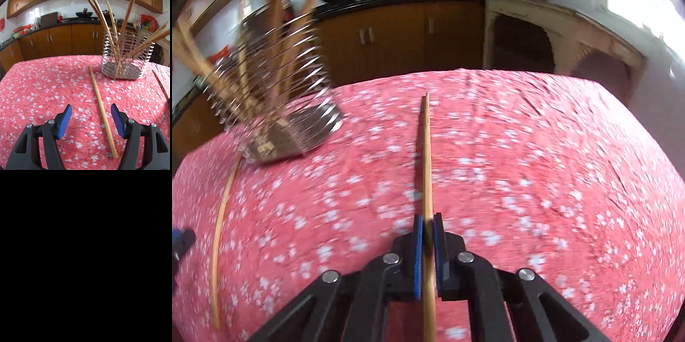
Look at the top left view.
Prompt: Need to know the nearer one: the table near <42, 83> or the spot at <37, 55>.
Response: the table near <42, 83>

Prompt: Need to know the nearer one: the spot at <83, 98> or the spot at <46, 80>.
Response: the spot at <83, 98>

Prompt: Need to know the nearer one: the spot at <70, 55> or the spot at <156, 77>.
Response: the spot at <156, 77>

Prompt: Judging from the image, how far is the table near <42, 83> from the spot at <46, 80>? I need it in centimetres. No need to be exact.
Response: 2 centimeters

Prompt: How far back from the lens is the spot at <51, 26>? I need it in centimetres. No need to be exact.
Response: 97 centimeters

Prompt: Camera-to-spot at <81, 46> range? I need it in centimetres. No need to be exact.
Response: 125 centimeters

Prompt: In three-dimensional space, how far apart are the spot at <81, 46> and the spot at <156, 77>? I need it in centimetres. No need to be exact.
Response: 125 centimeters

